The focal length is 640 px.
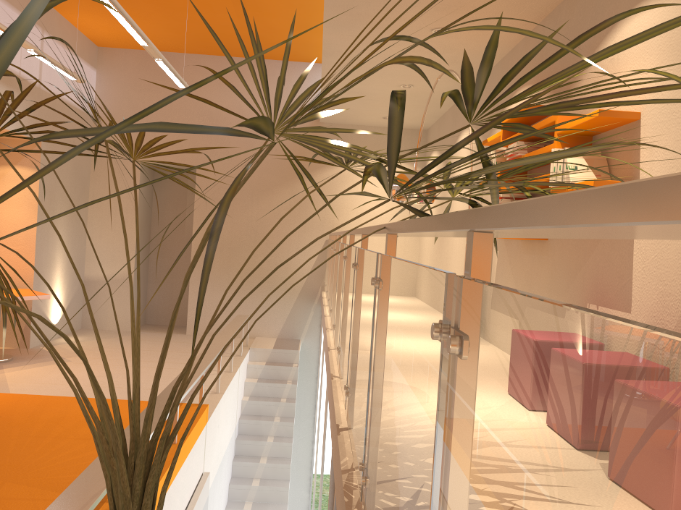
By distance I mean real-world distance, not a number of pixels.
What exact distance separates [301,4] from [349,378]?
228 inches

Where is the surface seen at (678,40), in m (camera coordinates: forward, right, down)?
(2.96, 1.56, -0.99)

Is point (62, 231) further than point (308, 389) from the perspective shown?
No

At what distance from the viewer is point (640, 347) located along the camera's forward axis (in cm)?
36

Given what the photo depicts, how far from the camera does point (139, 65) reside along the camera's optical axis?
31.9ft

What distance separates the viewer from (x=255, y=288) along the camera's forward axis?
65.1 inches

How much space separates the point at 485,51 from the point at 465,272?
54cm

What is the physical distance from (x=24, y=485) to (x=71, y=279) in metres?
6.14

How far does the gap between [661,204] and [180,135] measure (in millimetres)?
9928

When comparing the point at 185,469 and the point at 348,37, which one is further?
the point at 348,37

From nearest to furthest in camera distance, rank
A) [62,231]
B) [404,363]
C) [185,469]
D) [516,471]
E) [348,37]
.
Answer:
[516,471], [404,363], [185,469], [348,37], [62,231]

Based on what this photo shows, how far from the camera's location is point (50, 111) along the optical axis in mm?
8171

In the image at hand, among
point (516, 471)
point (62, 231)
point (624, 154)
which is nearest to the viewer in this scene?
point (516, 471)

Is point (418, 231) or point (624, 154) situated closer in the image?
point (418, 231)

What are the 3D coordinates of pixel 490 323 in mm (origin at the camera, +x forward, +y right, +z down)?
(650, 152, 69)

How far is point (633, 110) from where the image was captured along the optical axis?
11.0 feet

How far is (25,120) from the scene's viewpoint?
7.51 meters

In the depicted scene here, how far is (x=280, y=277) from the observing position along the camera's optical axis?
991 centimetres

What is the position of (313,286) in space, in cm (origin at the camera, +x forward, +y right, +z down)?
(993, -42, 49)

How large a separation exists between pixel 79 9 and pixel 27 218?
271cm

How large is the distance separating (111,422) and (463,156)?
6.26m

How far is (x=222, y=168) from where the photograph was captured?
9.83 meters

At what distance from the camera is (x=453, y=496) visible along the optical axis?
0.76 meters
